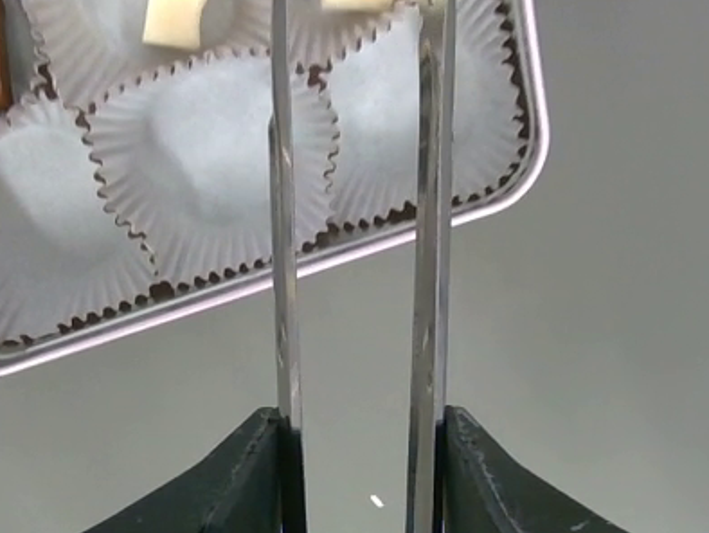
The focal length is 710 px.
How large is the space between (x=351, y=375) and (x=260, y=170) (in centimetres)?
9.0

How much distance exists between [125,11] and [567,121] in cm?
14.9

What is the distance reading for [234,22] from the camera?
0.655ft

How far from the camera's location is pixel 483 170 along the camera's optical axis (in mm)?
209

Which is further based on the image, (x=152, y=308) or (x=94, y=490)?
(x=94, y=490)

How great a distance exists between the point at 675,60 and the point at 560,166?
2.08 inches

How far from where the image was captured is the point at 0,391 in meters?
0.249

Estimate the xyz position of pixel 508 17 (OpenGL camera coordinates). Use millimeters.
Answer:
(42, 67, -197)

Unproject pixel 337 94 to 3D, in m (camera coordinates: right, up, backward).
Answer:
(-0.005, 0.048, -0.206)

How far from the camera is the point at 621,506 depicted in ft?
1.063

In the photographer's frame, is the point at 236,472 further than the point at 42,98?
No

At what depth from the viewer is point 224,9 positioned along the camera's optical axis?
200 millimetres

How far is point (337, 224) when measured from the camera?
0.698ft

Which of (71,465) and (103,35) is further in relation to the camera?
(71,465)

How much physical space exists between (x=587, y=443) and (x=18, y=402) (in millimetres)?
234

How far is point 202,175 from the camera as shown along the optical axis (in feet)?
0.751

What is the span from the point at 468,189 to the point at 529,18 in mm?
48

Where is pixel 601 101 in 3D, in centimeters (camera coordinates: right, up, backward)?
(8.7, 5.7, -25.3)

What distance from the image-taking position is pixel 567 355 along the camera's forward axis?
11.33 inches

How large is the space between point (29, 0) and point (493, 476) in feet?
0.539

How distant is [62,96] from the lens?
192 mm

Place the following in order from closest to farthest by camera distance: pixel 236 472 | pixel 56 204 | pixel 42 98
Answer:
1. pixel 236 472
2. pixel 42 98
3. pixel 56 204

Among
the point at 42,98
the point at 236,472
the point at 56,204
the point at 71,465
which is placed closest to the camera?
the point at 236,472
